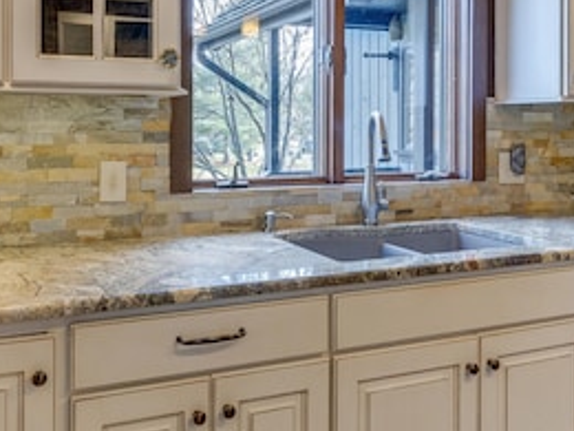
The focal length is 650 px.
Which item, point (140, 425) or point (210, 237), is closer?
point (140, 425)

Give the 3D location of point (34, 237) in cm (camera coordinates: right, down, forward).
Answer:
(-72, 6, 179)

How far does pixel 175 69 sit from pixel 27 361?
799mm

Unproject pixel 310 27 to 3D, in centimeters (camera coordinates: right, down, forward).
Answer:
(8, -69, 233)

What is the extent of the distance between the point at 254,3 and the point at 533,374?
4.74ft

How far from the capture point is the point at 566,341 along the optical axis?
1981mm

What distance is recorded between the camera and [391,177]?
2492mm

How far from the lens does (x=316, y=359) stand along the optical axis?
160cm

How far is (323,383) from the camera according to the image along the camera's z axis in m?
1.61

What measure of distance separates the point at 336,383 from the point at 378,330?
0.54 ft

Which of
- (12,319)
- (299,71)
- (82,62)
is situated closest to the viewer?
(12,319)

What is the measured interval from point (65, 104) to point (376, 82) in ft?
4.05

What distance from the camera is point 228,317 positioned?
148cm

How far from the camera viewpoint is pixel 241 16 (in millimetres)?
2207

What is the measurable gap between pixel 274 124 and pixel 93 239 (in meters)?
0.79

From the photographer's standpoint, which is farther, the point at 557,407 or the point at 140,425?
the point at 557,407

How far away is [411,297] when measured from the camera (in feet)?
5.58

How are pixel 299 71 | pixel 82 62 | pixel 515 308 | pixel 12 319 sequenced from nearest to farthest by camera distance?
pixel 12 319
pixel 82 62
pixel 515 308
pixel 299 71

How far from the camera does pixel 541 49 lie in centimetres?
240

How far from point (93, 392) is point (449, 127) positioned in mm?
1773

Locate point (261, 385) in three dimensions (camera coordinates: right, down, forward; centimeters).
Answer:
(-7, 38, 154)

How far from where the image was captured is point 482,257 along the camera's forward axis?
179cm

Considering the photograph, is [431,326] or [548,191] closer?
[431,326]
